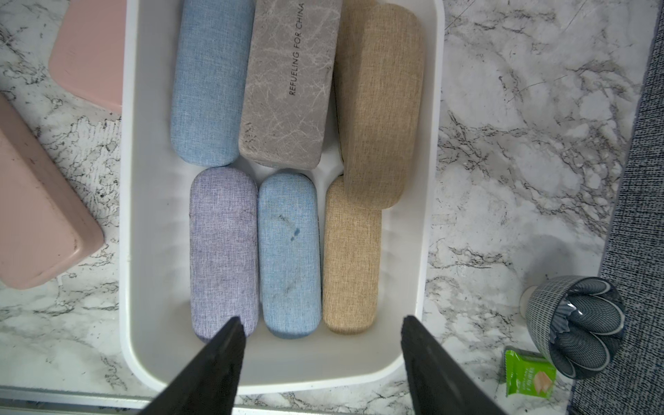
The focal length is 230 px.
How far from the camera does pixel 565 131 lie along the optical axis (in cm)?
33.0

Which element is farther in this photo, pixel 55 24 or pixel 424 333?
pixel 55 24

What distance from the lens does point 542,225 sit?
0.33 meters

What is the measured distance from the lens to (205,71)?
0.20 meters

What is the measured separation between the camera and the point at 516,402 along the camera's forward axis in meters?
0.34

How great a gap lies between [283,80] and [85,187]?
0.22 m

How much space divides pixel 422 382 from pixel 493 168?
1.042 ft

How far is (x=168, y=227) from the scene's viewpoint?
0.693ft

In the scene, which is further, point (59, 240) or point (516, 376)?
point (516, 376)

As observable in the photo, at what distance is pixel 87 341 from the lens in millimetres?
235

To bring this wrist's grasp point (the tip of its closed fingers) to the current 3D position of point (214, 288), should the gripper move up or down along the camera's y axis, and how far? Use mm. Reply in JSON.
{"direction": "down", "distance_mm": 23}

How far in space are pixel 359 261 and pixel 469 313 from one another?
0.19 meters

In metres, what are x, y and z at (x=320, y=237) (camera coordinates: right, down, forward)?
(-0.005, 0.035, 0.258)

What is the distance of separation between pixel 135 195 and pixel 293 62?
154 millimetres

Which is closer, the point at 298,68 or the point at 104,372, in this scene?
the point at 298,68

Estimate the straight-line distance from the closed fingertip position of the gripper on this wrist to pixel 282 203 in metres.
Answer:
0.15

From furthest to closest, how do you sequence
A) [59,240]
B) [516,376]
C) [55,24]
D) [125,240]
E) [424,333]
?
[516,376] > [55,24] > [59,240] > [125,240] > [424,333]

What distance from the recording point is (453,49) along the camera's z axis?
294 mm

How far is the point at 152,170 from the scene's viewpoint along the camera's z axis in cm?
19.2

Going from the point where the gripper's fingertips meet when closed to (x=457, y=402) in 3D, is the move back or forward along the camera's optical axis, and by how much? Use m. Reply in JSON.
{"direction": "back", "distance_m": 0.036}

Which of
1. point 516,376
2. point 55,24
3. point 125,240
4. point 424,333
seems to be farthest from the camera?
point 516,376

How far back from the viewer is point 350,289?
0.800ft

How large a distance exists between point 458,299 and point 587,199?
24.6 centimetres

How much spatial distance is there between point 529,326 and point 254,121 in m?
0.39

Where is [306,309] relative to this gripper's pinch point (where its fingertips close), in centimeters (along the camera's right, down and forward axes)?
(-1.9, 4.9, 13.9)

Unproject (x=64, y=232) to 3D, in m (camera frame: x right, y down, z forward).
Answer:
(-0.224, 0.024, 0.199)
